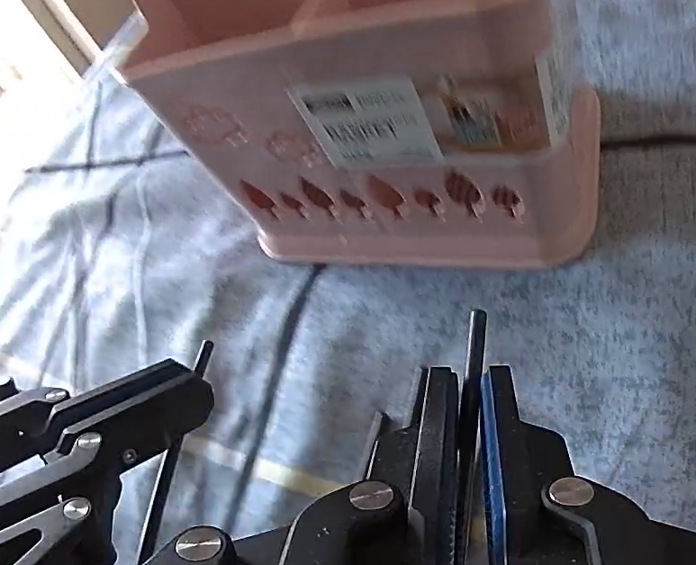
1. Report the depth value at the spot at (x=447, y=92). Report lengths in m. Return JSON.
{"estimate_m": 0.136}
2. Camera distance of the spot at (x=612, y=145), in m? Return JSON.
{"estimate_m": 0.200}
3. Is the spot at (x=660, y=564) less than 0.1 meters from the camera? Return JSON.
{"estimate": true}
